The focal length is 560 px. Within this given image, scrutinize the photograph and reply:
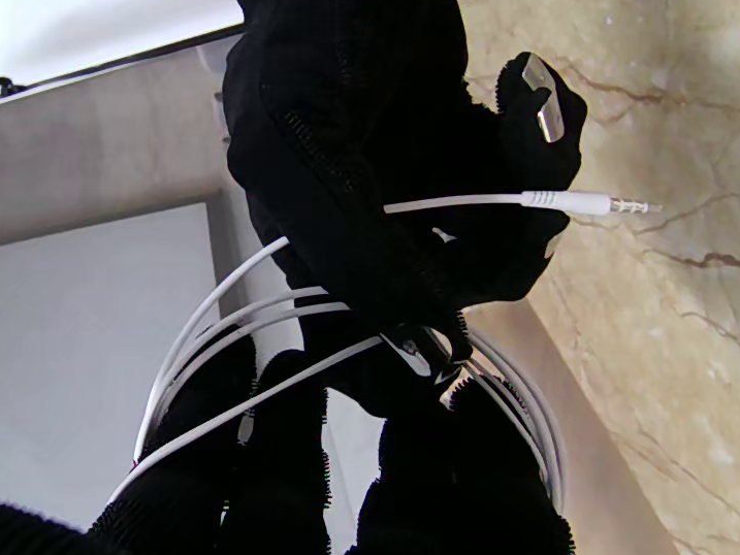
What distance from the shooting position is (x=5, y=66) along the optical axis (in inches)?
54.38

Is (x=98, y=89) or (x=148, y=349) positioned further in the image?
(x=98, y=89)

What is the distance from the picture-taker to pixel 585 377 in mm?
506

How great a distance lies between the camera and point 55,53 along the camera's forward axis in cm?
140.0

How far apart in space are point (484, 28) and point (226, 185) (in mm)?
410

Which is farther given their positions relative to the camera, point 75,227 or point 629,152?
point 75,227

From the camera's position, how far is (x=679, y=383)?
0.382m

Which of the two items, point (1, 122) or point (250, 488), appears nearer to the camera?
point (250, 488)

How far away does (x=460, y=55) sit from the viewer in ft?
0.602

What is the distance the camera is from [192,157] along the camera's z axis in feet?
2.652

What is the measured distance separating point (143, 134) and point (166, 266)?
297 mm

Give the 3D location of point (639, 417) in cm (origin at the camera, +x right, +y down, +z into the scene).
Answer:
(18.4, 9.7, 44.0)

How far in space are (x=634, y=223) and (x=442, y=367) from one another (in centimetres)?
28.0

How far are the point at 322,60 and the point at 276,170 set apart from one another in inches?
1.16

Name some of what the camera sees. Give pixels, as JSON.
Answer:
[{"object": "earphone cable", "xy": [258, 324]}]

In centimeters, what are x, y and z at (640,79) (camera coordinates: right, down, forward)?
(14.0, -10.6, 32.9)

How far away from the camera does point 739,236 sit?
11.75 inches

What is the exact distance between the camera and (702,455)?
0.381m
